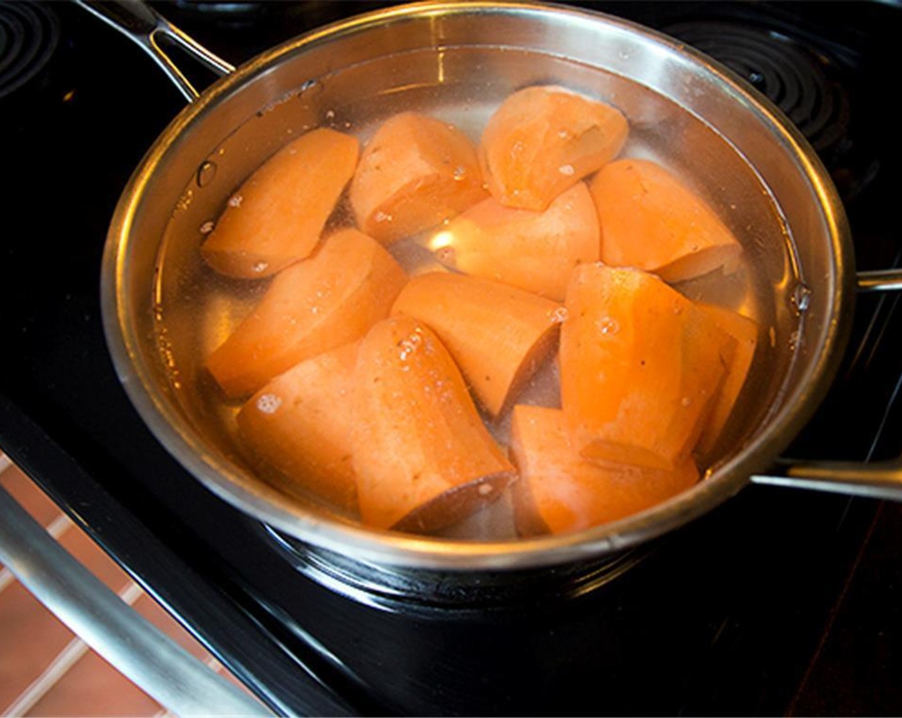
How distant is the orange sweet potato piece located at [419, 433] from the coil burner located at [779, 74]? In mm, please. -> 255 millimetres
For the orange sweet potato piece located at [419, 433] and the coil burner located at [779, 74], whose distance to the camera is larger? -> the coil burner
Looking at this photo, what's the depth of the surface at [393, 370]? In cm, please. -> 47.4 centimetres
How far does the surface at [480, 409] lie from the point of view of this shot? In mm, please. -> 491 millimetres
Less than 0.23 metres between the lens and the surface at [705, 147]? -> no
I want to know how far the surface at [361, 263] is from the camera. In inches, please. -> 20.0 inches
